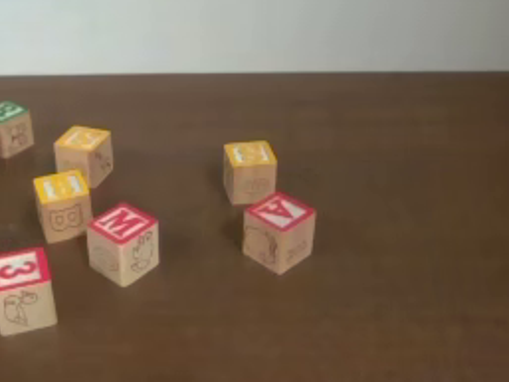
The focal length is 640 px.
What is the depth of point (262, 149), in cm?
42.7
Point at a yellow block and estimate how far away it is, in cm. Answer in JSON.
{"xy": [62, 185], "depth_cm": 40.2}
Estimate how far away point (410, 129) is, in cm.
51.9
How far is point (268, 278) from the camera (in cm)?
36.7
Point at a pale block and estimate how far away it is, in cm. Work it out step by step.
Pixel: (278, 240)
Endpoints: (274, 269), (282, 195)
Size in pixels = √((282 - 274)² + (269 - 195)²) = 74 px
Actual size ≈ 4.3 cm
Depth = focal length × actual size / size in pixels = 640 × 4.3 / 74 = 37.2 cm
